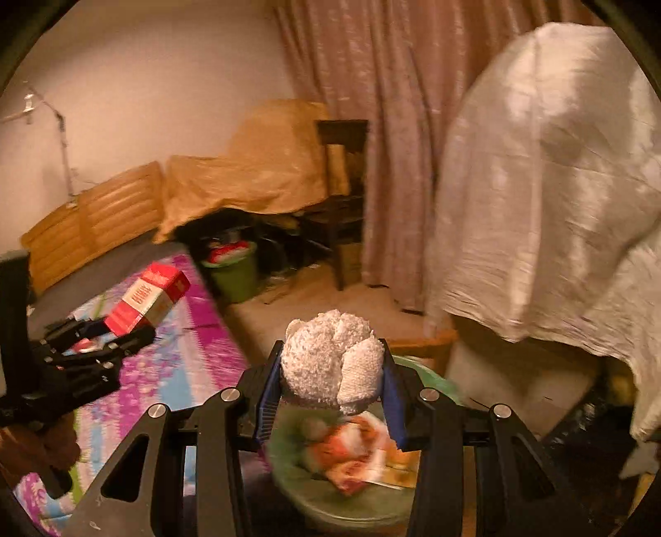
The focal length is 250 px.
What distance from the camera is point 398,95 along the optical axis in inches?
34.84

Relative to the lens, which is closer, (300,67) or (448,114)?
(448,114)

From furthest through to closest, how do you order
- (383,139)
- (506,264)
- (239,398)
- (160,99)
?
1. (160,99)
2. (383,139)
3. (506,264)
4. (239,398)

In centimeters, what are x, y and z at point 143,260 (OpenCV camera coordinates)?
(-99.4, -11.8, 109.4)

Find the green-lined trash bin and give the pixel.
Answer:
[397,508]

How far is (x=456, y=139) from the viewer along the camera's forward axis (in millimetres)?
624

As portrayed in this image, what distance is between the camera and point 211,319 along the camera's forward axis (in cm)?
56.5

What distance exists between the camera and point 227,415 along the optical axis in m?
0.065

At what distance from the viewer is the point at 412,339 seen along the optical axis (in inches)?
16.18

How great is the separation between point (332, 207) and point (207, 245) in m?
0.783

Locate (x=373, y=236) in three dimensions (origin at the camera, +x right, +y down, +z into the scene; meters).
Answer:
(0.234, -0.244, 1.336)

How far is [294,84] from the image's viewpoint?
1.644 meters

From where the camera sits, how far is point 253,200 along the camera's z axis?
1.349m

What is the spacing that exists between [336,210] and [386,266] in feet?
1.366

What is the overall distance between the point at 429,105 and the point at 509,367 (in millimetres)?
1067

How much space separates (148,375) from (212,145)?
77.39 inches

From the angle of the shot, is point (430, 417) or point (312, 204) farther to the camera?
point (312, 204)

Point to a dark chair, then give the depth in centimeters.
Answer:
[343, 198], 134.0 centimeters

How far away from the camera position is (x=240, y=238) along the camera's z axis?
150.3 cm
